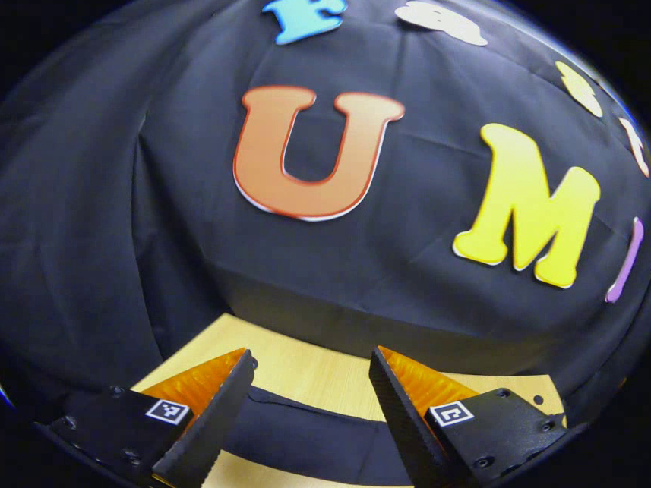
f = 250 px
<question>quick q: the surface at (402,172) under 40 cm from the cam?</question>
<answer>Yep</answer>
<question>Let me know the depth of the counter at (305,369). I need it in centimeters. Number only.</question>
<answer>43.8</answer>
<question>is the surface at (196,360) behind the jeans at (305,436) depth-wise</question>
<answer>Yep</answer>
<question>How much distance separates the camera from the surface at (486,192)? I need it in centimeters. Number only.</question>
<answer>29.9</answer>
<question>Could you estimate how far the surface at (402,190) is from the camera? I need it in centimeters. Number only.</question>
<answer>32.1</answer>
<question>Compare the surface at (365,316) with the surface at (456,204): which one is closer to the camera?</question>
<answer>surface at (456,204)</answer>
<question>How far from the camera would you say the surface at (138,293) is? I need it in centimeters. Number only.</question>
<answer>52.5</answer>
<question>Measure the straight-line distance from the surface at (486,192) to the jeans at (305,436). I need it in centimeters. Number only.</question>
<answer>53.0</answer>
